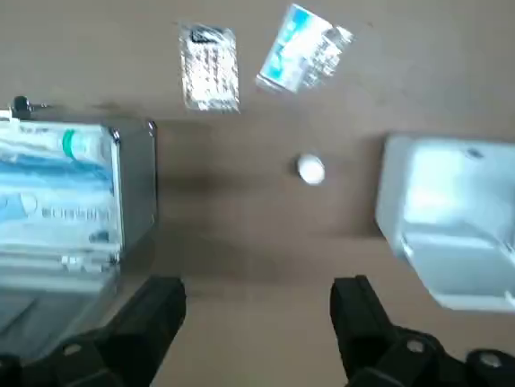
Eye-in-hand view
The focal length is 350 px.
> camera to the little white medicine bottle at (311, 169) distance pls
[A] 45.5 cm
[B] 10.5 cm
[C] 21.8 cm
[A]
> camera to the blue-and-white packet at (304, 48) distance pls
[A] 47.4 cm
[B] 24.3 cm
[A]
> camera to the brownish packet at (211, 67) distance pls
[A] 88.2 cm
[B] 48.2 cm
[B]
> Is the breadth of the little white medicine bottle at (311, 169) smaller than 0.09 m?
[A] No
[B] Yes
[B]
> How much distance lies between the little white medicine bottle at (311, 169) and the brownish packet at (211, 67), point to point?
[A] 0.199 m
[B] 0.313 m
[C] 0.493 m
[A]
